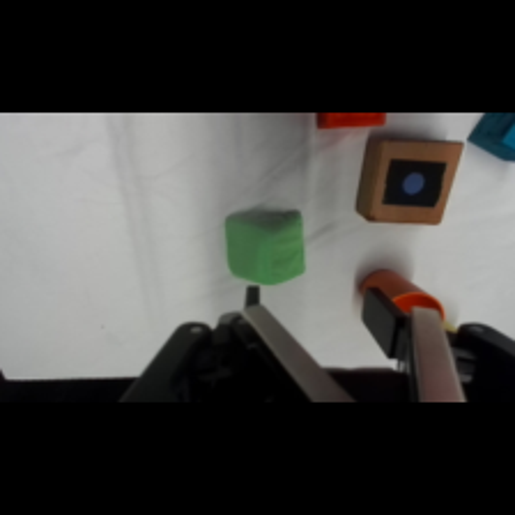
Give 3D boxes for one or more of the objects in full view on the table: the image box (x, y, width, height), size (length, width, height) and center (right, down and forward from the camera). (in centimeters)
- brown wooden block: [356, 140, 108, 85], [9.1, 8.5, 3.9], [16.6, -8.6, 31.9] cm
- green block: [225, 212, 81, 73], [9.8, 8.2, 4.7], [1.1, -1.2, 34.6] cm

